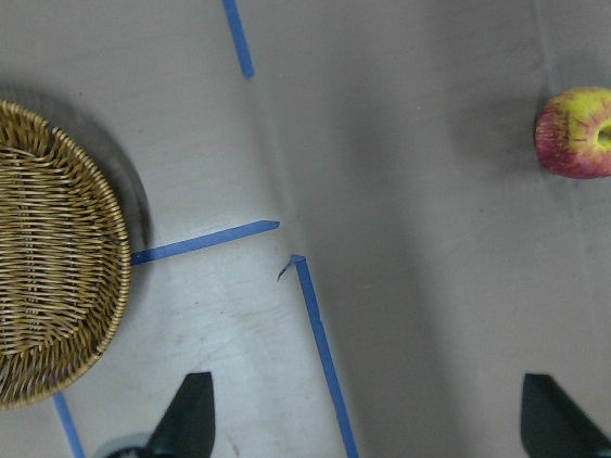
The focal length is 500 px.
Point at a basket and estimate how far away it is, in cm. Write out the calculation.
Location: (46, 229)
Edge pixels: (47, 121), (47, 395)
Size in pixels = 395 - 121 = 274 px
Physical size: about 21.4 cm
Distance = focal length * physical size / size in pixels = 500 * 21.4 / 274 = 39.1 cm
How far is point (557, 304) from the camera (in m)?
0.44
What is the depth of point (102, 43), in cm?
40.6
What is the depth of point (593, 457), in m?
0.11
